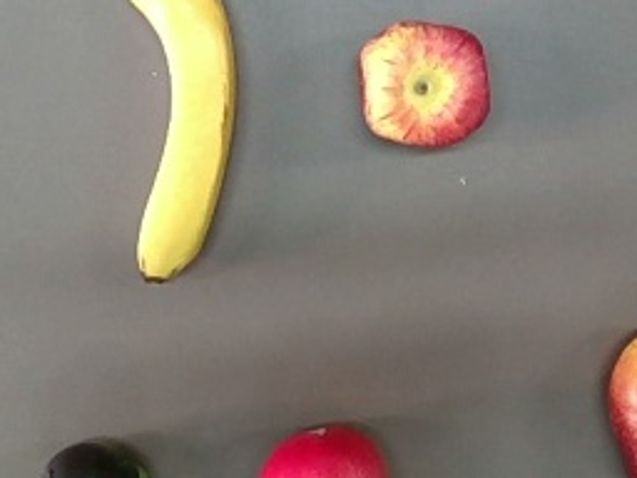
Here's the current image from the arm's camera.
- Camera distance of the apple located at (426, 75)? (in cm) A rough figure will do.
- Approx. 48 cm.
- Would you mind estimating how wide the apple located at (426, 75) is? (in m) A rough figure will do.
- Approx. 0.06 m.
